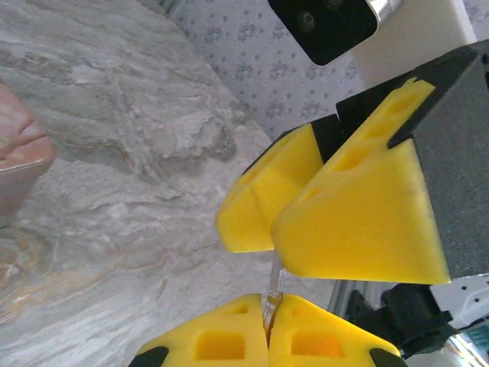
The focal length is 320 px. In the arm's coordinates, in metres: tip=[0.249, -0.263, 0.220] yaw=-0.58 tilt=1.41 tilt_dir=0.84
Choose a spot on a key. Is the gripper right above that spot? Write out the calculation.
Key: at (274, 291)
Going straight down, the gripper lands at: (268, 315)
Offset right in the image ≈ -0.006 m
Offset up in the image ≈ 0.000 m
Image right, in the arm's axes = (cos(yaw), sin(yaw)) = (cos(-0.58), sin(-0.58)) = (0.836, -0.548)
Image up, in the arm's axes = (-sin(yaw), cos(yaw)) = (0.548, 0.836)
Move = offset right × image right + offset up × image up = -0.006 × (0.836, -0.548) + 0.000 × (0.548, 0.836) = (-0.005, 0.003) m
New position = tip + move = (0.249, -0.263) + (-0.005, 0.003) = (0.244, -0.260) m
Length of the move = √((-0.005)² + 0.003²) = 0.006 m
Lined up (within 0.02 m)? 0.006 < 0.02, so yes
